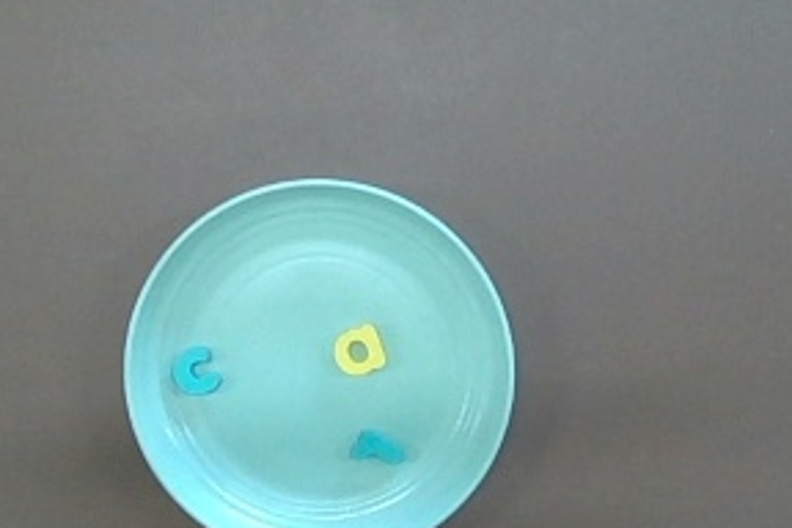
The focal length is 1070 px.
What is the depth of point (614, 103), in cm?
54.6
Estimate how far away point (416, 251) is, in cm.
54.8
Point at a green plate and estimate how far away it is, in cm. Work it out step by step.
Location: (317, 444)
Opposite edges: (125, 371), (512, 371)
Span in the image = 512 − 125 = 387 px
Actual span ≈ 19.6 cm
Depth = focal length × actual span / span in the image = 1070 × 19.6 / 387 = 54.2 cm
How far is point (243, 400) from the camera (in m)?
0.561
